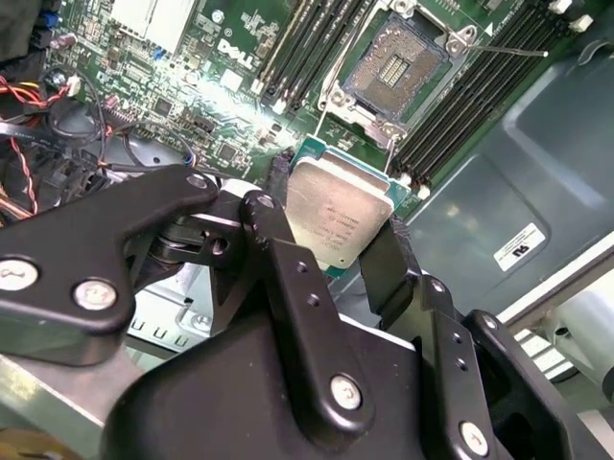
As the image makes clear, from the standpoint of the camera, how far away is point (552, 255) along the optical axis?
7.87 inches

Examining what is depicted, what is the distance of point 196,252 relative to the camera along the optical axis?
10.5 cm

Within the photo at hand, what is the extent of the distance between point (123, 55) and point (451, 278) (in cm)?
27.7

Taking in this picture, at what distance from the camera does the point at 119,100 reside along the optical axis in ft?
0.934

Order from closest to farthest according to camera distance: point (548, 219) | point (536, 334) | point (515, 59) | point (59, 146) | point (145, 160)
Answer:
point (548, 219) → point (59, 146) → point (515, 59) → point (145, 160) → point (536, 334)

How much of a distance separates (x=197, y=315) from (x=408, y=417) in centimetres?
25.3

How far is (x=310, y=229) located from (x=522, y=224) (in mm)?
149

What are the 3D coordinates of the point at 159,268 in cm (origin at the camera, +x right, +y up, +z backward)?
(-3.9, -1.1, -10.1)

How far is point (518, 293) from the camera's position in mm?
203

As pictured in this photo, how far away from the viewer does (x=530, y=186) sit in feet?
0.773

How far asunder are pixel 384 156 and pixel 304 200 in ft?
0.594

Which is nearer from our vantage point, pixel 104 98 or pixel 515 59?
pixel 515 59

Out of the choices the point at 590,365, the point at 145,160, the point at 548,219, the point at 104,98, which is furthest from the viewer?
the point at 590,365

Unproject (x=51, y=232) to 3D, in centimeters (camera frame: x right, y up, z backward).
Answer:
(-4.6, -0.1, -6.8)

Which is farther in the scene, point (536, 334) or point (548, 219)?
point (536, 334)

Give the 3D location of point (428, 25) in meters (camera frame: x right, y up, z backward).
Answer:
(0.082, 0.135, -0.251)

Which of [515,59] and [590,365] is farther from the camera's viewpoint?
[590,365]

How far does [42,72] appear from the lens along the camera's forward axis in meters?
0.270

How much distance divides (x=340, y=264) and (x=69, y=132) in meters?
0.243

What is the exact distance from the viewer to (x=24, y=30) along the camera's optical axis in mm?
229

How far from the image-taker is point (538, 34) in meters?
0.252

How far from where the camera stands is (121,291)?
0.214ft
